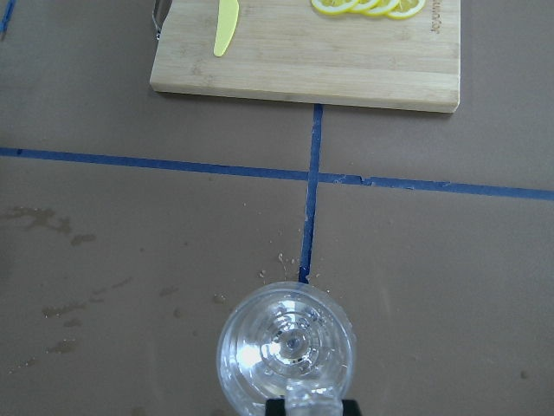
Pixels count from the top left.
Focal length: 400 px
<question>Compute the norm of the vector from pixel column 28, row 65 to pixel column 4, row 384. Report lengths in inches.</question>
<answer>around 14.0 in</answer>
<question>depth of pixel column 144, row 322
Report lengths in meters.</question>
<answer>around 0.388 m</answer>
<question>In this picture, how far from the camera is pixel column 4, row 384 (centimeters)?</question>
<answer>around 38.3 cm</answer>
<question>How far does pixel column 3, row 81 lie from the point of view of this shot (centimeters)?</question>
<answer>around 47.5 cm</answer>
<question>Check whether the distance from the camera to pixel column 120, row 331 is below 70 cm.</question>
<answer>yep</answer>
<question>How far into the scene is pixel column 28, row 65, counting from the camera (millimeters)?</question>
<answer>around 478 mm</answer>
